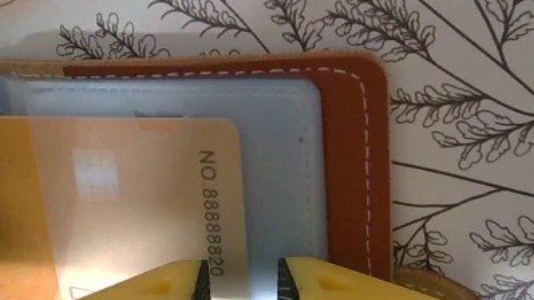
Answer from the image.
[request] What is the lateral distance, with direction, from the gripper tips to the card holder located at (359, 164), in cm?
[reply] right 1.9
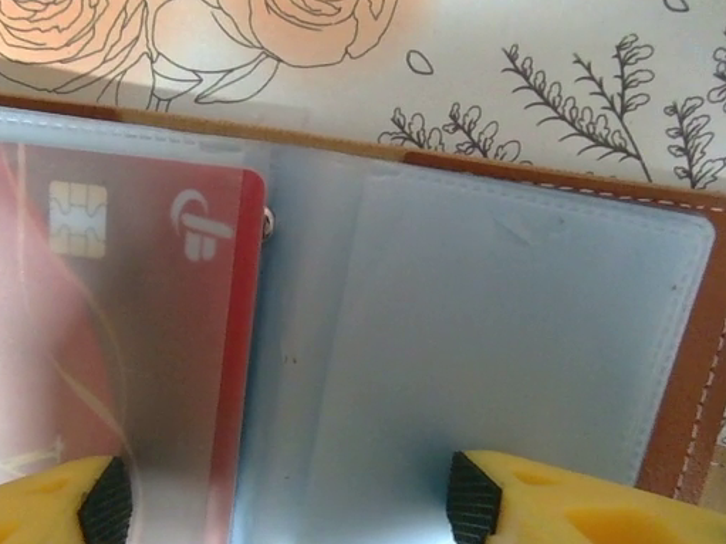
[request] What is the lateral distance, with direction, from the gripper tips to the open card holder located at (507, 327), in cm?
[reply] right 3.3
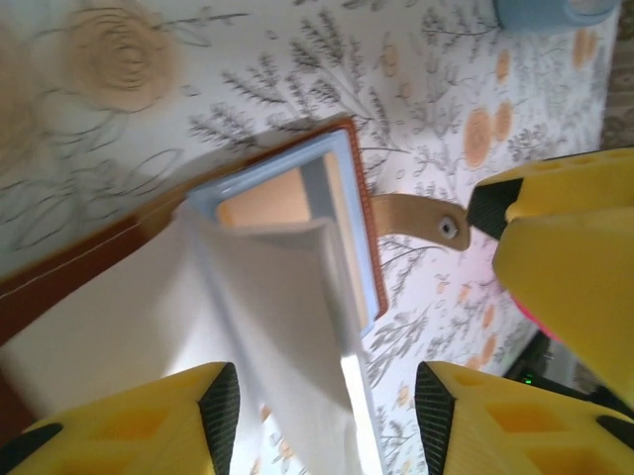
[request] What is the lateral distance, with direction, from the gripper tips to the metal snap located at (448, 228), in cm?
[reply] right 5.3
